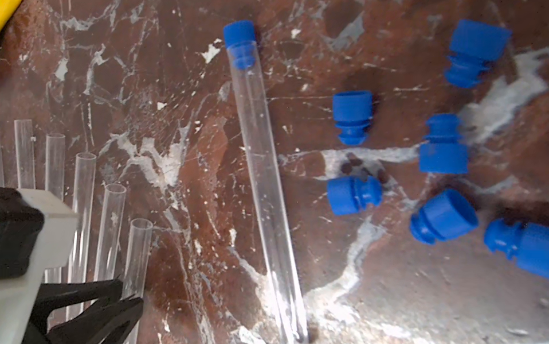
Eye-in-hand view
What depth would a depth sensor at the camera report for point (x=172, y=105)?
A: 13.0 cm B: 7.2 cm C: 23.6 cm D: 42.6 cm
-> C: 23.6 cm
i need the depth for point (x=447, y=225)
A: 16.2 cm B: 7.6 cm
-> A: 16.2 cm
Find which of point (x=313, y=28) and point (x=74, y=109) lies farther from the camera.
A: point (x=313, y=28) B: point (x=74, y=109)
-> B: point (x=74, y=109)
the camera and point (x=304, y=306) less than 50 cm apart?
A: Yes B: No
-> A: Yes
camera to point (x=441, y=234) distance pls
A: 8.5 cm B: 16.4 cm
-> B: 16.4 cm
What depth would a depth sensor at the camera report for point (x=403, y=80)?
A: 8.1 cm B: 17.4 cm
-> B: 17.4 cm
